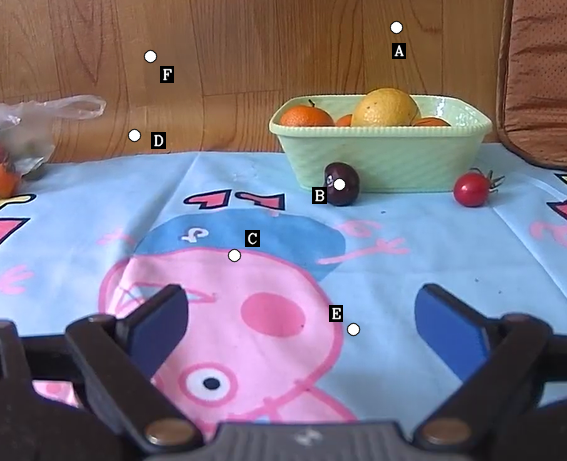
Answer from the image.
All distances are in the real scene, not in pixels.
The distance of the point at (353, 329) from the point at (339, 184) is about 13.7 cm.
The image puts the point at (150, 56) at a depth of 47.1 cm.
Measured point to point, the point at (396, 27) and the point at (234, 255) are 32.6 cm apart.
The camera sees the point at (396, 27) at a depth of 45.2 cm.
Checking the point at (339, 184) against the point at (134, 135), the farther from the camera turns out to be the point at (134, 135).
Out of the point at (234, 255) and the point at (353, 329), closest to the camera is the point at (353, 329).
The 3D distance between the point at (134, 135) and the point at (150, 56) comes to 8.9 cm.
